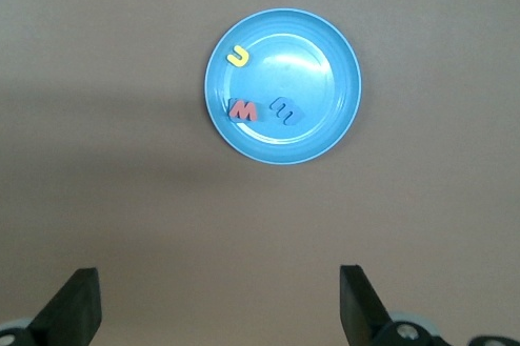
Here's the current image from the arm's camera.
Query: Does the blue plate fit in 45 centimetres of space side to side? Answer in JSON.
Result: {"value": true}
Query: At what distance from the camera does the blue plate appear, in cm? Answer in JSON.
Result: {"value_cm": 53.0}
